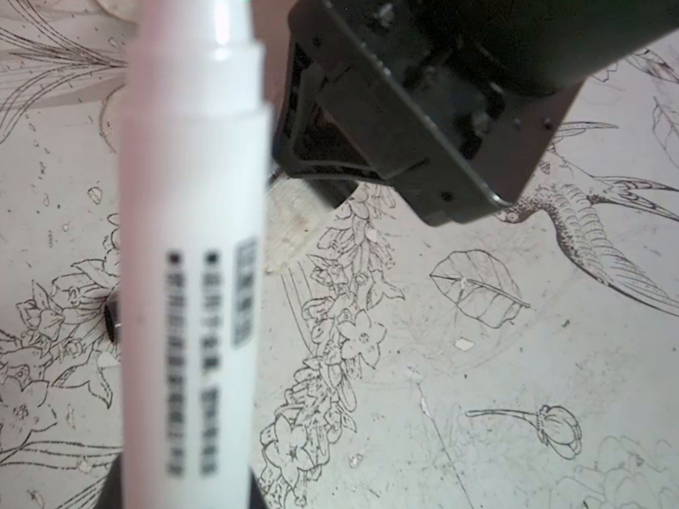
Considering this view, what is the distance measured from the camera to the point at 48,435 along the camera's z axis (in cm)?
15.4

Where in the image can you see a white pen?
(193, 215)

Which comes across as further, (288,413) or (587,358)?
(587,358)

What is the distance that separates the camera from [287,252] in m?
0.215

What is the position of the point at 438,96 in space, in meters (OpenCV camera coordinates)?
(0.021, -0.034, 0.128)

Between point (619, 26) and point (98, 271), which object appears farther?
point (98, 271)

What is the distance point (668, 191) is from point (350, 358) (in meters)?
0.232

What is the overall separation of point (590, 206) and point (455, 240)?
93 mm

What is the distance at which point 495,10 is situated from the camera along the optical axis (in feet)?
0.413

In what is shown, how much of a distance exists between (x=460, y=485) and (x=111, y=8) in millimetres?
229

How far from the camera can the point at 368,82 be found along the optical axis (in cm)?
12.3

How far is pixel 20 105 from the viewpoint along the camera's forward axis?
0.576 ft

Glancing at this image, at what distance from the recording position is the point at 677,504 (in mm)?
282

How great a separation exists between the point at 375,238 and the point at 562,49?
0.126 metres

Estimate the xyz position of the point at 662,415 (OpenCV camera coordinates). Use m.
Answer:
(0.133, 0.063, 0.296)

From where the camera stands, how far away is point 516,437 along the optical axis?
25.0 cm

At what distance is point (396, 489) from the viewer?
215 millimetres

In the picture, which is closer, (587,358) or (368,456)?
(368,456)
